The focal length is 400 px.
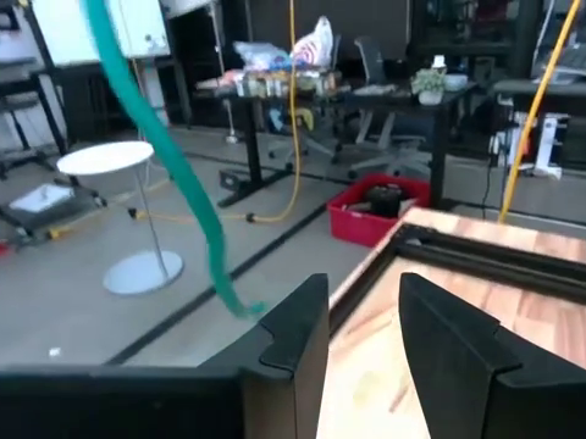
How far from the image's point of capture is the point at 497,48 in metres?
3.031

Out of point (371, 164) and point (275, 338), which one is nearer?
point (275, 338)

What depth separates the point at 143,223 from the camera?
2.667 m

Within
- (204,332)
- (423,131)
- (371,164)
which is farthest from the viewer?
(371,164)

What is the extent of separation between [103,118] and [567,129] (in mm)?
4346

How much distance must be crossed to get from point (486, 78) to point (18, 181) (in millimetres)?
4050

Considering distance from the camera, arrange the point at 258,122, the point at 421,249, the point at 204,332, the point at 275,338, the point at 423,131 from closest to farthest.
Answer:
the point at 275,338 → the point at 421,249 → the point at 204,332 → the point at 423,131 → the point at 258,122

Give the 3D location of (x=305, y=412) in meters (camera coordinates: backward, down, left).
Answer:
(-0.068, 0.034, -0.002)

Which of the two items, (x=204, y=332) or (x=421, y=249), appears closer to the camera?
(x=421, y=249)

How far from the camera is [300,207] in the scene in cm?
269.0

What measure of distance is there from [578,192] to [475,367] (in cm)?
322.7

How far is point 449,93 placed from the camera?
1.821m

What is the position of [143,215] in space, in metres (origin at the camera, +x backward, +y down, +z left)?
(-2.769, -0.028, 1.019)

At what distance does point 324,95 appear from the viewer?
2027mm

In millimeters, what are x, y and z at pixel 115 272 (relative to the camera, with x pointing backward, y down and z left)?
(-2135, 281, 933)

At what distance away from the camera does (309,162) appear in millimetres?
3482

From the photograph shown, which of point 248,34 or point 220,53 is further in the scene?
point 220,53

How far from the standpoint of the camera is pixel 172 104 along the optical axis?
4858mm

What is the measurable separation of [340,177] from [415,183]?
79.6 cm

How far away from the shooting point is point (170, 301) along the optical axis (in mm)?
1893

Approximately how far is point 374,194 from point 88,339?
1.634 m

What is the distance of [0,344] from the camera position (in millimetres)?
1724

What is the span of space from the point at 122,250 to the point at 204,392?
8.320 ft
